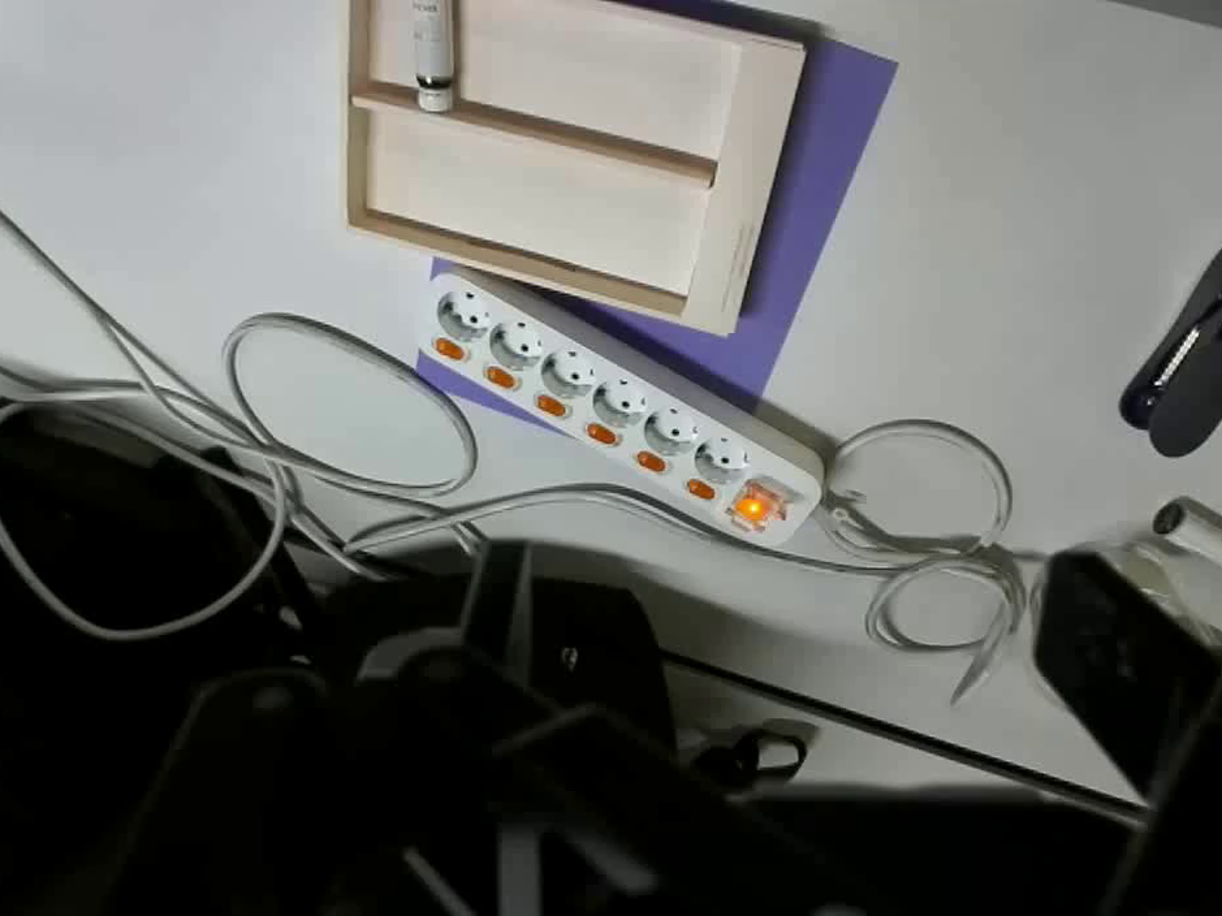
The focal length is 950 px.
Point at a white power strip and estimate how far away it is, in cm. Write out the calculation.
Pixel: (730, 470)
Edge pixels: (429, 295), (808, 516)
Span in pixels = sqrt((808 - 429)**2 + (516 - 295)**2) = 439 px
True span ~ 31.3 cm
Depth = focal length * true span / span in pixels = 950 * 31.3 / 439 = 67.7 cm
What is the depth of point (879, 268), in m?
0.621
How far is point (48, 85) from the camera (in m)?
0.692
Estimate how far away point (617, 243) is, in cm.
64.4
